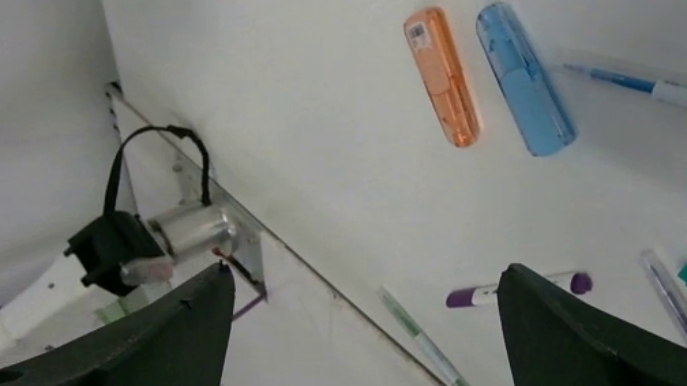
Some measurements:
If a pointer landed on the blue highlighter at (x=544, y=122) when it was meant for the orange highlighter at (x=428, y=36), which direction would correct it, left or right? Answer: left
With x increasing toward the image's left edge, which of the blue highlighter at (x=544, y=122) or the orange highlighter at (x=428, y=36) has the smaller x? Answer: the blue highlighter
